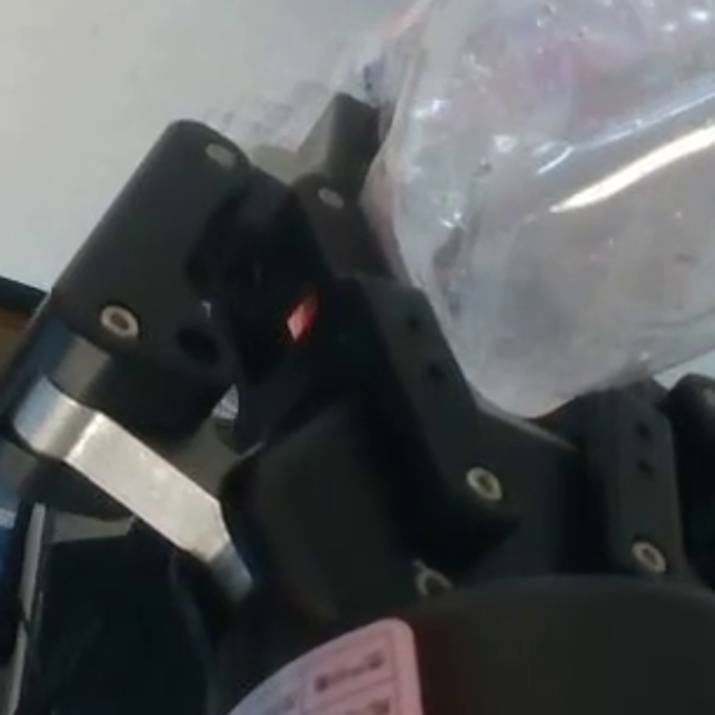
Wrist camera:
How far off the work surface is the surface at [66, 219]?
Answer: 0.0 centimetres
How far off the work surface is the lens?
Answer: 22.5 centimetres
